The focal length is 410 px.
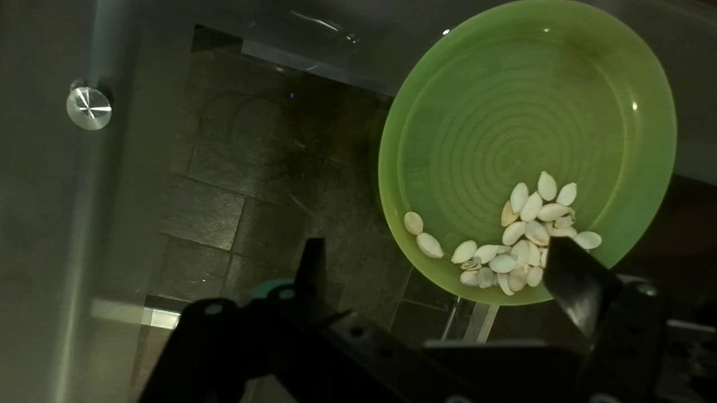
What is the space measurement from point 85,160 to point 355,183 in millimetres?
168

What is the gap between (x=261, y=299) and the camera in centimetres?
11.8

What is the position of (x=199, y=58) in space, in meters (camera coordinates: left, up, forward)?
(0.096, 0.086, 0.244)

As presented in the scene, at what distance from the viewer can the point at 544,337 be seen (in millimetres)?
316

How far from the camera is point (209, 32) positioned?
240mm

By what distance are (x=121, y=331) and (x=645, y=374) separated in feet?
1.023

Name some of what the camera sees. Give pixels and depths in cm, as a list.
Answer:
- yellow plate [526, 106]: 26.0 cm

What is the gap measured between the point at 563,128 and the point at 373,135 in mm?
123

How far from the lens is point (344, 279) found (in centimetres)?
29.4

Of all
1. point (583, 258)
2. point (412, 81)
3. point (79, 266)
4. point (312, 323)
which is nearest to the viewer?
point (312, 323)

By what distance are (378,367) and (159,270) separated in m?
0.244

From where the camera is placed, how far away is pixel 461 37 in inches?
9.23

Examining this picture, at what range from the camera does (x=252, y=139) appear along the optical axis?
0.260 metres

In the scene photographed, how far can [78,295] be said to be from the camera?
277 millimetres

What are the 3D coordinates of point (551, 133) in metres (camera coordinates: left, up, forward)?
(-0.123, 0.046, 0.266)

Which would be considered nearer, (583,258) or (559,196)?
(583,258)

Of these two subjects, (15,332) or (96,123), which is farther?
(15,332)

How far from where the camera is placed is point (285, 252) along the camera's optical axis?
284 millimetres
